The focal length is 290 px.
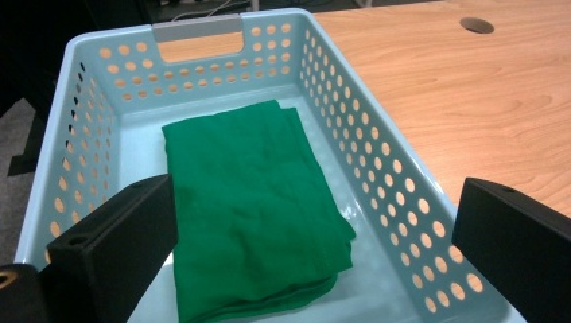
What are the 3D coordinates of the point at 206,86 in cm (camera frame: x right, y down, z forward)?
(-8.2, -7.9, 30.7)

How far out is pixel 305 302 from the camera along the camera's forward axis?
19.4 cm

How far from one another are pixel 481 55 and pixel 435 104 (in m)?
0.139

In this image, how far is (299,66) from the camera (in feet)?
1.038

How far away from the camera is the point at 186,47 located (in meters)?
0.385

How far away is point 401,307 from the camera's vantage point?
0.653ft

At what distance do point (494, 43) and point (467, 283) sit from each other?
40.7 cm

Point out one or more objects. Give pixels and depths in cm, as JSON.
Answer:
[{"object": "light blue perforated basket", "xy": [377, 141], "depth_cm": 20.3}, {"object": "folded green cloth", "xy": [252, 202], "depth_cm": 21.6}]

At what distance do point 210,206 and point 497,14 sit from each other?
545 mm

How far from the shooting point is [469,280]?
0.490ft

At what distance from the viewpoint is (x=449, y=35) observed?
42.4cm

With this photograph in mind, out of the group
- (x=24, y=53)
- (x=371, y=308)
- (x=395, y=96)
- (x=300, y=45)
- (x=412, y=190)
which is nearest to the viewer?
(x=412, y=190)

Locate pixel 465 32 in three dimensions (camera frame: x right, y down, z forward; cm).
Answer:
(26.8, -19.0, 42.8)

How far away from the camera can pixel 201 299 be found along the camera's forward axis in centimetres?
18.3

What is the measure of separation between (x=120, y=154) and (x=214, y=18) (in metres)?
0.154

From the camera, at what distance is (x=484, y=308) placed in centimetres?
14.1

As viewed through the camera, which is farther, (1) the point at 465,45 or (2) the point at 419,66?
(1) the point at 465,45

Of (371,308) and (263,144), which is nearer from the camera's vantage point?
(371,308)
